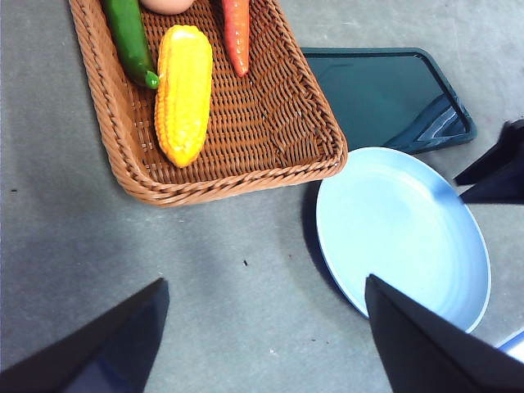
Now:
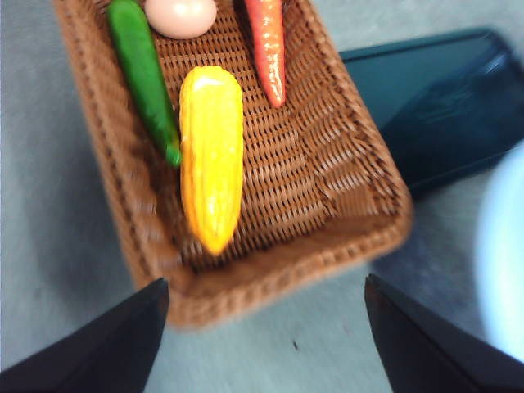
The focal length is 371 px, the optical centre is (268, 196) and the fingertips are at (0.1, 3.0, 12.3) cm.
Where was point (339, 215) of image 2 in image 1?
[288, 163]
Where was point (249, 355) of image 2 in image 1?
[203, 266]
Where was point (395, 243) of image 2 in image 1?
[332, 172]
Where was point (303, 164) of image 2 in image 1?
[260, 123]
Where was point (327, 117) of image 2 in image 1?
[283, 83]
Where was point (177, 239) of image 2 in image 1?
[146, 162]
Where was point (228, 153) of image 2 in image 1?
[198, 89]
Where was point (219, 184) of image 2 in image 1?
[189, 109]
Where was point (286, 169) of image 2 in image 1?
[246, 124]
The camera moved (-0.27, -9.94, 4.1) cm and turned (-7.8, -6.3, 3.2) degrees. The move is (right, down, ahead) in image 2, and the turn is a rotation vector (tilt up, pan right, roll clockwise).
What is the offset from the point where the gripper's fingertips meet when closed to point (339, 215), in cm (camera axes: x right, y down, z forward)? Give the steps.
In image 1: (288, 163)
Lens distortion: small
With the camera's turn undone = (288, 163) rotated by (7.8, 6.3, -3.2) degrees = (327, 108)
Disparity in y = 108 - 215 = -107 px
Pixels from centre = 108 - 196 = -88 px
Depth = (focal length × move down - pixels from centre × move ahead) / disparity = (371 × (-9.94) - (-88) × 4.1) / (-107) = (-3687.74 - (-360.8)) / (-107) = -3326.94 / (-107) = 31.1 cm
Right of the camera = (x - centre x) × depth / focal length = (339 - 268) × 31.1 / 371 = 6.0 cm
Down from the camera = (y - centre y) × depth / focal length = (215 - 196) × 31.1 / 371 = 1.6 cm
Offset = (right, down, depth) - fingertips = (6.0, 1.6, 31.1) - (0.1, 3.0, 12.3) = (5.9, -1.4, 18.8) cm
Between the fingers? no
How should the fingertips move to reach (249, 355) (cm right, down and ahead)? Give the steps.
In image 1: (203, 266)
Lens distortion: small
With the camera's turn undone = (203, 266) rotated by (7.8, 6.3, -3.2) degrees = (248, 216)
Disparity in y = 216 - 355 = -139 px
Pixels from centre = 216 - 196 = 20 px
Depth = (focal length × move down - pixels from centre × move ahead) / disparity = (371 × (-9.94) - 20 × 4.1) / (-139) = (-3687.74 - 82) / (-139) = -3769.74 / (-139) = 27.1 cm
Right of the camera = (x - centre x) × depth / focal length = (249 - 268) × 27.1 / 371 = -1.4 cm
Down from the camera = (y - centre y) × depth / focal length = (355 - 196) × 27.1 / 371 = 11.6 cm
Offset = (right, down, depth) - fingertips = (-1.4, 11.6, 27.1) - (0.1, 3.0, 12.3) = (-1.5, 8.6, 14.8) cm
Between the fingers? no
